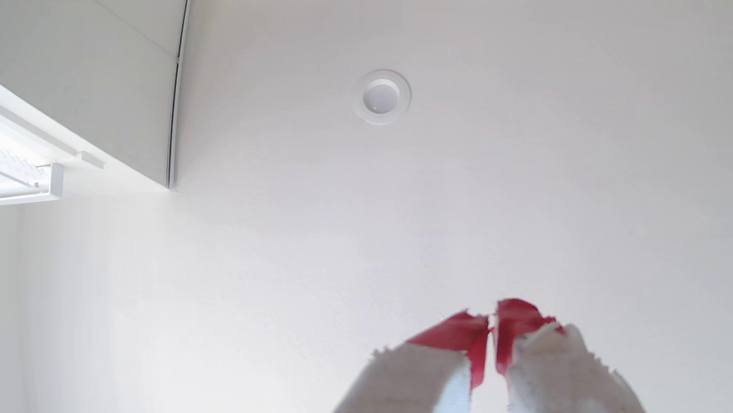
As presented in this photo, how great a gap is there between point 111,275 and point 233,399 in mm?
190

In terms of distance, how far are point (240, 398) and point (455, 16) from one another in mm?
417

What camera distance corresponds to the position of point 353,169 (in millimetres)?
576

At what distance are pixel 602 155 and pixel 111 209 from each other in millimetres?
498

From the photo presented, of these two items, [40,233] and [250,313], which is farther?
[40,233]

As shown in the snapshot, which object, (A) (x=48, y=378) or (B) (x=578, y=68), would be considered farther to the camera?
(A) (x=48, y=378)

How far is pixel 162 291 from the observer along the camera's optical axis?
601mm

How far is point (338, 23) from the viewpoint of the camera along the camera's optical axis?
0.606 m

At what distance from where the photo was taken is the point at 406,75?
1.907ft

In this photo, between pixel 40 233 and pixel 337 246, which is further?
pixel 40 233

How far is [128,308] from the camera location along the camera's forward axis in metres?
0.608

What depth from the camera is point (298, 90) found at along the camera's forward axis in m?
0.602

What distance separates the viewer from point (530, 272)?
1.728 ft

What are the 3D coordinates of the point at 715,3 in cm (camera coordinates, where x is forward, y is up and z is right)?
(52.7, 20.5, 34.4)

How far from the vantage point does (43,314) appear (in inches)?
25.13

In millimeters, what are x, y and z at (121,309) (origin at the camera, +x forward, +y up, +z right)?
(610, -109, -261)

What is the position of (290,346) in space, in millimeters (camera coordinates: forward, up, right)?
(562, -127, -71)

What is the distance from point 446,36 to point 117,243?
398 mm

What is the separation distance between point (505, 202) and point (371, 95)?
159mm

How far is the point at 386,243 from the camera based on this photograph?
558mm

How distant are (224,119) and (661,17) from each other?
1.451 ft
